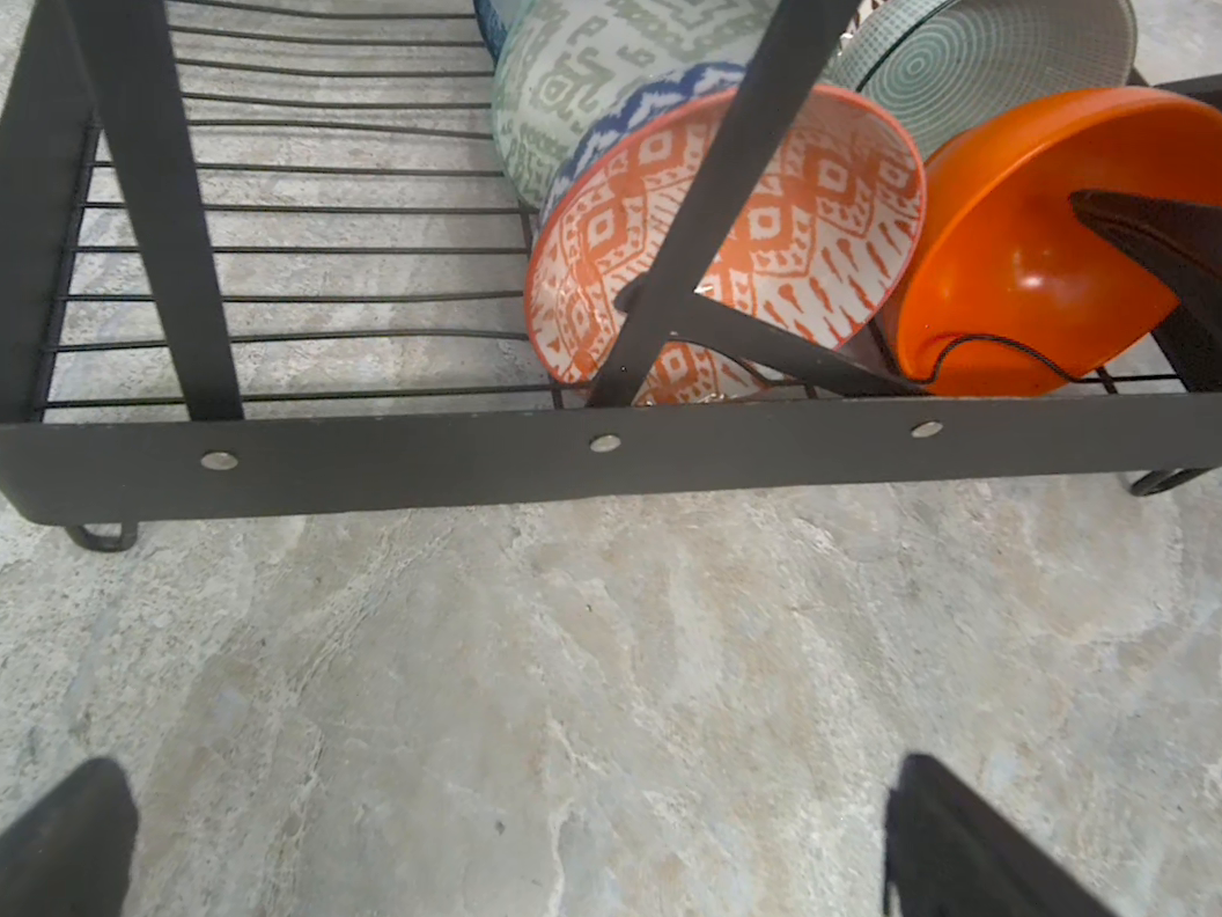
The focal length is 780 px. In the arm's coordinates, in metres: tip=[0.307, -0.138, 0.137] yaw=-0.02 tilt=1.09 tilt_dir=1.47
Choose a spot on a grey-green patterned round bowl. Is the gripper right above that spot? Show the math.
Grey-green patterned round bowl: pixel (1018, 27)
Going straight down, the gripper lands at: (425, 875)
Error right in the picture ~ 0.203 m
Error up in the picture ~ 0.246 m
Picture right, in the arm's axes = (cos(yaw), sin(yaw)) = (cos(-0.02), sin(-0.02)) = (1.000, -0.020)
Picture up, in the arm's axes = (-sin(yaw), cos(yaw)) = (0.020, 1.000)
Move = error right * picture right + error up * picture up = 0.203 * (1.000, -0.020) + 0.246 * (0.020, 1.000) = (0.208, 0.242) m
Target = tip + move = (0.307, -0.138) + (0.208, 0.242) = (0.515, 0.104) m
Distance to move = sqrt(0.208**2 + 0.242**2) = 0.319 m
Lined up (within 0.02 m)? 0.319 >= 0.02, so no
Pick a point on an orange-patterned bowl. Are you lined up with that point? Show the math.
Orange-patterned bowl: pixel (810, 263)
Going straight down, the gripper lands at: (425, 875)
Error right in the picture ~ 0.116 m
Error up in the picture ~ 0.158 m
Picture right, in the arm's axes = (cos(yaw), sin(yaw)) = (cos(-0.02), sin(-0.02)) = (1.000, -0.020)
Picture up, in the arm's axes = (-sin(yaw), cos(yaw)) = (0.020, 1.000)
Move = error right * picture right + error up * picture up = 0.116 * (1.000, -0.020) + 0.158 * (0.020, 1.000) = (0.119, 0.156) m
Target = tip + move = (0.307, -0.138) + (0.119, 0.156) = (0.426, 0.018) m
Distance to move = sqrt(0.119**2 + 0.156**2) = 0.196 m
Lined up (within 0.02 m)? 0.196 >= 0.02, so no
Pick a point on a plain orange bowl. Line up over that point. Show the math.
Plain orange bowl: pixel (1010, 272)
Going straight down, the gripper lands at: (425, 875)
Error right in the picture ~ 0.202 m
Error up in the picture ~ 0.171 m
Picture right, in the arm's axes = (cos(yaw), sin(yaw)) = (cos(-0.02), sin(-0.02)) = (1.000, -0.020)
Picture up, in the arm's axes = (-sin(yaw), cos(yaw)) = (0.020, 1.000)
Move = error right * picture right + error up * picture up = 0.202 * (1.000, -0.020) + 0.171 * (0.020, 1.000) = (0.205, 0.167) m
Target = tip + move = (0.307, -0.138) + (0.205, 0.167) = (0.512, 0.029) m
Distance to move = sqrt(0.205**2 + 0.167**2) = 0.264 m
Already lined up (within 0.02 m)? 0.264 >= 0.02, so no
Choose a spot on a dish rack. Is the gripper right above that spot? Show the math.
Dish rack: pixel (116, 350)
Going straight down, the gripper lands at: (425, 875)
Error right in the picture ~ -0.110 m
Error up in the picture ~ 0.137 m
Picture right, in the arm's axes = (cos(yaw), sin(yaw)) = (cos(-0.02), sin(-0.02)) = (1.000, -0.020)
Picture up, in the arm's axes = (-sin(yaw), cos(yaw)) = (0.020, 1.000)
Move = error right * picture right + error up * picture up = -0.110 * (1.000, -0.020) + 0.137 * (0.020, 1.000) = (-0.107, 0.139) m
Target = tip + move = (0.307, -0.138) + (-0.107, 0.139) = (0.200, 0.001) m
Distance to move = sqrt((-0.107)**2 + 0.139**2) = 0.175 m
Lined up (within 0.02 m)? 0.175 >= 0.02, so no
